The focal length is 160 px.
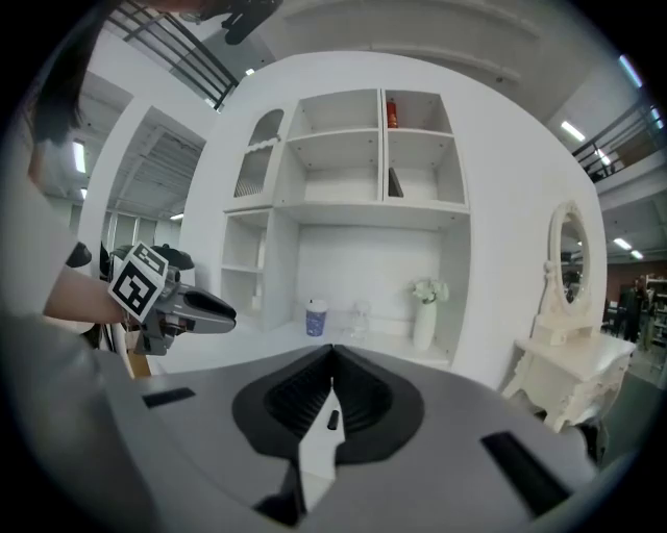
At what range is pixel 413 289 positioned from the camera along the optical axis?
1.683 feet

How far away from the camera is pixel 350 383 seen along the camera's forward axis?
0.269ft

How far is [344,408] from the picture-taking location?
0.085 m

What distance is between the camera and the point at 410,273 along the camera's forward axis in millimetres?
667

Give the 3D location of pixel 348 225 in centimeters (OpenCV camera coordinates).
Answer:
(5.8, -20.8, 73.9)

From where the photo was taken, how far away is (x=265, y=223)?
74.1cm

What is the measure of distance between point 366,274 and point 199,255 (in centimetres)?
129.5

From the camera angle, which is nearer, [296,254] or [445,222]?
[445,222]

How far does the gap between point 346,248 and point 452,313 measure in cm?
52.1

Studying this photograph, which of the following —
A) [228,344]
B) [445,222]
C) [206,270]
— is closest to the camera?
[228,344]

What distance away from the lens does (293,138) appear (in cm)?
55.0

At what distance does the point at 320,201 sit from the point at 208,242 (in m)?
1.047

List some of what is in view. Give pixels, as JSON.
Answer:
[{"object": "marker", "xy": [331, 421]}]

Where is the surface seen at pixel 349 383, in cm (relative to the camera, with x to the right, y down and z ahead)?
(0.8, 7.1, 8.3)

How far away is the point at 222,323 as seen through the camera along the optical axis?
0.207 meters

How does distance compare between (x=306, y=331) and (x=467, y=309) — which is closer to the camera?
(x=467, y=309)

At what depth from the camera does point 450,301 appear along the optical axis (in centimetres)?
49.7

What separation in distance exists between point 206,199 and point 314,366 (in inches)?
62.54
